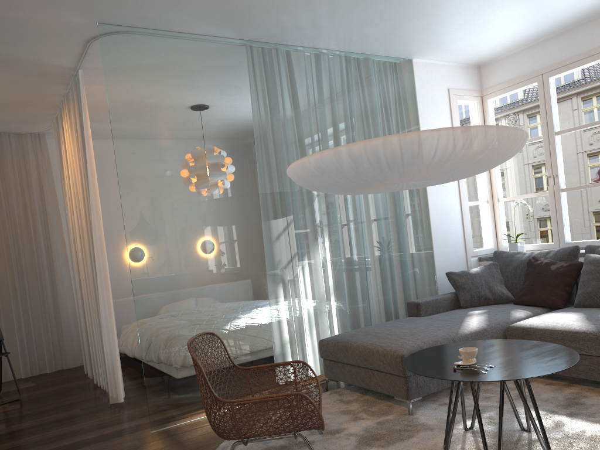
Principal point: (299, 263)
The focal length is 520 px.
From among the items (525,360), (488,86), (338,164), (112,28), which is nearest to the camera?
(525,360)

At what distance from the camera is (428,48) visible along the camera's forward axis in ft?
15.5

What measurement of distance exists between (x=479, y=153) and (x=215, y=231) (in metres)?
1.96

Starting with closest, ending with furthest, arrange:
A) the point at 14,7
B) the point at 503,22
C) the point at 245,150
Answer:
the point at 14,7, the point at 245,150, the point at 503,22

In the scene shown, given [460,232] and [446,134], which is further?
[460,232]

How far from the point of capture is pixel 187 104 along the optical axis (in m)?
3.76

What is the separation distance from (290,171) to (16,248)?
4.16 metres

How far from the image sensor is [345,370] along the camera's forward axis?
3.80m

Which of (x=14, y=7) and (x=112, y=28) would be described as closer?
(x=14, y=7)

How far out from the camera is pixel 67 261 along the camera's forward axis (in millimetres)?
6045

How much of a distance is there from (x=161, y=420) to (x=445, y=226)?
3183mm

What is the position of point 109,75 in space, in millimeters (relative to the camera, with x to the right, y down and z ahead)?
(-1281, -1268, 3481)

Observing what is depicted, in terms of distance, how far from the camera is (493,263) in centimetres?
471

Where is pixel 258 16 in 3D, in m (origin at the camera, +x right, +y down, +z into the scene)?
(-0.30, -1.74, 3.65)

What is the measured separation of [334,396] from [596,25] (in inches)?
150

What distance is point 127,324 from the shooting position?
6.17 metres

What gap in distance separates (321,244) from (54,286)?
11.2ft

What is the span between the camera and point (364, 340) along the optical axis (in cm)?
372

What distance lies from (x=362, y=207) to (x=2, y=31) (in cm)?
295

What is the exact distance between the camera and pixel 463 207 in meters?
5.23

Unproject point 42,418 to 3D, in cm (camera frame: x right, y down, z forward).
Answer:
(-211, 126, 425)

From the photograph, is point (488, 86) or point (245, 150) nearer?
point (245, 150)

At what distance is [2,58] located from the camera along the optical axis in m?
3.83
